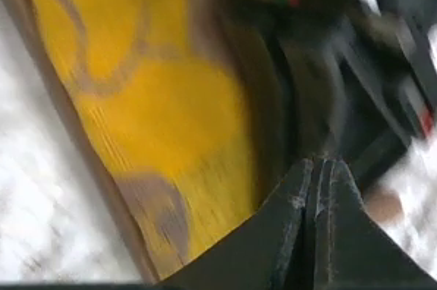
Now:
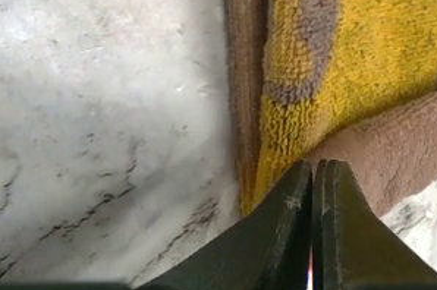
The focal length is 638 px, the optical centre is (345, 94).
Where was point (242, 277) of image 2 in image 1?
on the gripper
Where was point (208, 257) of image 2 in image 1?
on the gripper
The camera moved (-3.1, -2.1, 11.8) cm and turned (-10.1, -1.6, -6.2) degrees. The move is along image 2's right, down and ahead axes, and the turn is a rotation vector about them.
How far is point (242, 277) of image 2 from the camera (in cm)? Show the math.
In image 1: it moves with the camera, so can't triangulate
Depth ~ 8.0 cm
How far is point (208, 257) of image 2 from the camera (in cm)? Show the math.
In image 1: it moves with the camera, so can't triangulate
Depth ~ 8.8 cm
